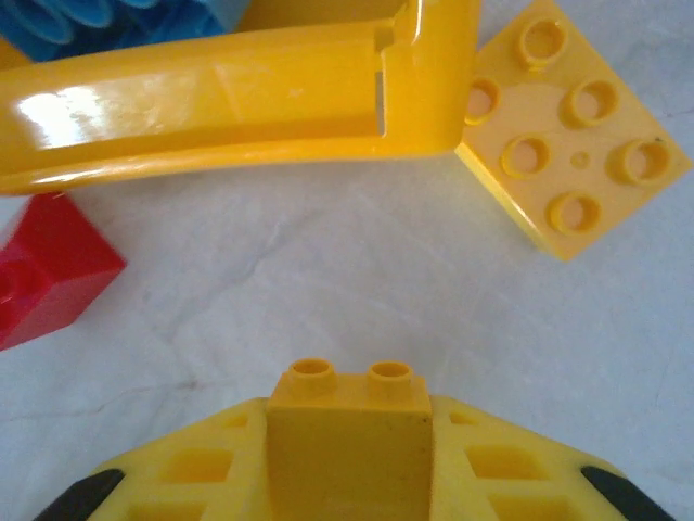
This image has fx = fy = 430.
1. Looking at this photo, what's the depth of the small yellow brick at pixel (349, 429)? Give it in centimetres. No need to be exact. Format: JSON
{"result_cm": 8}
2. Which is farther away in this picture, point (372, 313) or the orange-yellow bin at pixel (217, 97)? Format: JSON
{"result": "point (372, 313)"}
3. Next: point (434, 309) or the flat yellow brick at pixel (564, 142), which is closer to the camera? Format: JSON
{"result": "flat yellow brick at pixel (564, 142)"}
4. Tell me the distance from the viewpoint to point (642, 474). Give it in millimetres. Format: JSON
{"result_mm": 117}
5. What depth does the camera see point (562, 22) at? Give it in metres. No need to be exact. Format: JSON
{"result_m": 0.08}
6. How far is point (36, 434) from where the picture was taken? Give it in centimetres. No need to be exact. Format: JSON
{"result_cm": 15}
